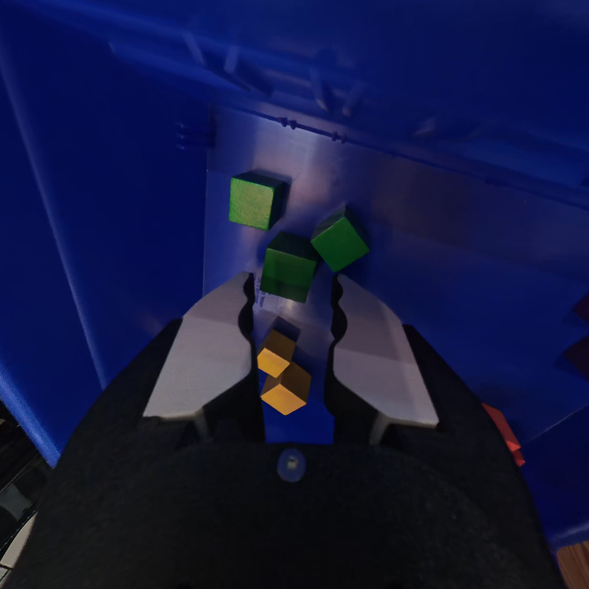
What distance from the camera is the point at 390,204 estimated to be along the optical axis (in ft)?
0.394

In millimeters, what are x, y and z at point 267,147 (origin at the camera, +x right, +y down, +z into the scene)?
(-13, -70, 117)

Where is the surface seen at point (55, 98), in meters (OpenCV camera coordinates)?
(-0.059, -0.049, 0.061)

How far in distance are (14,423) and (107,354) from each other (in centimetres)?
230.1

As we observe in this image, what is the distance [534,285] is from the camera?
0.416 feet

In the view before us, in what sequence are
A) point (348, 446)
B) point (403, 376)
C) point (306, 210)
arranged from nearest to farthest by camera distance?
point (348, 446) < point (403, 376) < point (306, 210)

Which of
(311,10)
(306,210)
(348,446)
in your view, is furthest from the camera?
(306,210)

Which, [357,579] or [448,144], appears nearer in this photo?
[357,579]

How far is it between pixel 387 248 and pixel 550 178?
0.223 ft

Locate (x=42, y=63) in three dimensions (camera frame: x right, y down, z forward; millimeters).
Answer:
(-58, -53, 57)

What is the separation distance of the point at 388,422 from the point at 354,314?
4.2cm

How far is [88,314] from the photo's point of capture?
9.3 cm

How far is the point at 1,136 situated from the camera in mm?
55

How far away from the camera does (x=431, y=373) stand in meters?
0.074

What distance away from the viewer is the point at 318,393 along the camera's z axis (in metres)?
0.204

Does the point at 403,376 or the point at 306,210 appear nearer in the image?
the point at 403,376

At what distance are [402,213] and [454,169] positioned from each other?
2.6 centimetres

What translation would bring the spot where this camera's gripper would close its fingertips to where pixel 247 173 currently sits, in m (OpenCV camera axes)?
(-0.022, -0.050, -0.022)

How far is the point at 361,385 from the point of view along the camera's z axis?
0.070 meters

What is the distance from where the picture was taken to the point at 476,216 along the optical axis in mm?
116

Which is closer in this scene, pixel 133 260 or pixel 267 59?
pixel 267 59

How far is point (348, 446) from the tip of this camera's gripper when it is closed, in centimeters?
10.1

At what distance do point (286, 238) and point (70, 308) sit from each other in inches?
3.65

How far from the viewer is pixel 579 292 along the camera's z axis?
124 millimetres

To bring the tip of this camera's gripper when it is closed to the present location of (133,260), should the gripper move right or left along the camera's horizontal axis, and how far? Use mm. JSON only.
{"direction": "left", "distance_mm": 67}

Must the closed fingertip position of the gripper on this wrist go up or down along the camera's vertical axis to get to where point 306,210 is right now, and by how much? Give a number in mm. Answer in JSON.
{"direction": "up", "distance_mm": 34}

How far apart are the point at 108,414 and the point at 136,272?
65 mm
